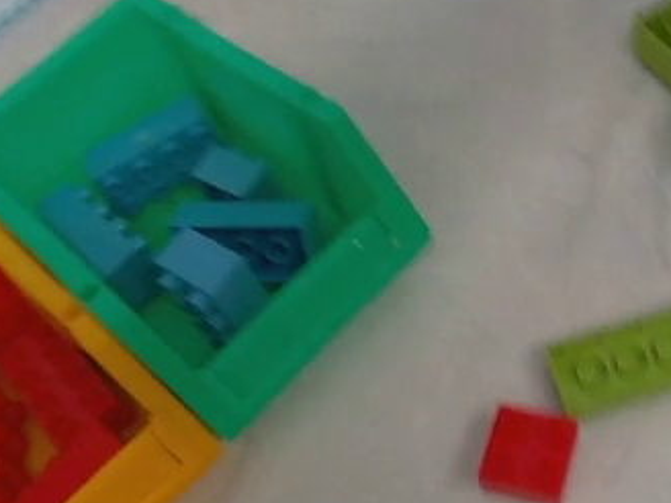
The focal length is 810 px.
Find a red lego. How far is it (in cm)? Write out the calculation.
Position in the image: (528, 454)
Edge pixels: (518, 497), (539, 410)
Size in pixels = sqrt((539 - 518)^2 + (497 - 410)^2) = 89 px
True size ≈ 3.4 cm
Distance = focal length * true size / size in pixels = 810 * 3.4 / 89 = 30.9 cm
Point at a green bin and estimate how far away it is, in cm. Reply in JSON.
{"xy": [365, 227], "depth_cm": 32.6}
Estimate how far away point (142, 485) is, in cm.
30.2
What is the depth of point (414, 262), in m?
0.367
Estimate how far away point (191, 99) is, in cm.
39.5
